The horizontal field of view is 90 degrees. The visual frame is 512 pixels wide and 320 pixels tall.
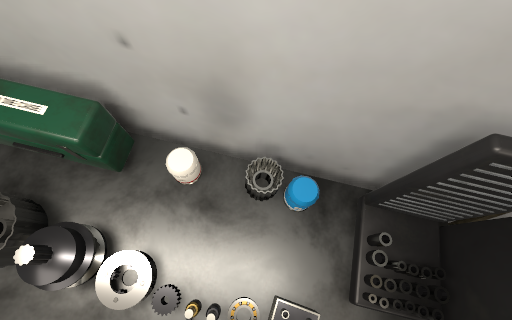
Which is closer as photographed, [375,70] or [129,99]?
[375,70]

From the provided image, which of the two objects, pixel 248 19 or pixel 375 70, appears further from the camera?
pixel 375 70

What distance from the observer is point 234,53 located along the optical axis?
37.0 centimetres

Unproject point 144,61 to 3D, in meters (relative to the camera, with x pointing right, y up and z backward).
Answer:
(-0.191, 0.169, -0.437)

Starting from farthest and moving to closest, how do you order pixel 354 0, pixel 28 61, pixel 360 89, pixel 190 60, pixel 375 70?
pixel 28 61 → pixel 190 60 → pixel 360 89 → pixel 375 70 → pixel 354 0

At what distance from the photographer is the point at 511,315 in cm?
44.6

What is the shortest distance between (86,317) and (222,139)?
50.5 centimetres

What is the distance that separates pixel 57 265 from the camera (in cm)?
50.0

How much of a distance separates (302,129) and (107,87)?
430 mm

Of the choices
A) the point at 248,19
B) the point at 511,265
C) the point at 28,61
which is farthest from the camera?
the point at 28,61

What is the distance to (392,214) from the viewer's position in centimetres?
64.1

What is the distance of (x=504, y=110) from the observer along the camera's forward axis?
13.85 inches

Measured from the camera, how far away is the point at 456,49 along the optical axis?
28.5 centimetres

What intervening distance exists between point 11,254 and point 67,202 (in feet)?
0.478

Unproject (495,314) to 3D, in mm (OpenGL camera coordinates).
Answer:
(446, -287, -473)

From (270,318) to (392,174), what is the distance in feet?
1.445

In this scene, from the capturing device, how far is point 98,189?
2.168 feet

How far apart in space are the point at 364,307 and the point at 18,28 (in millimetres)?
862

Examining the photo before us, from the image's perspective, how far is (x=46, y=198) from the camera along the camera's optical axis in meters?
0.646

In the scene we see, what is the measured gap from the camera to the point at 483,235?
0.534 m

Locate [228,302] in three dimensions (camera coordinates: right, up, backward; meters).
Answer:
(-0.064, -0.329, -0.588)

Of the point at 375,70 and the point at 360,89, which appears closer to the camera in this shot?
the point at 375,70

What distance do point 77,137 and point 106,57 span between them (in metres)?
0.167
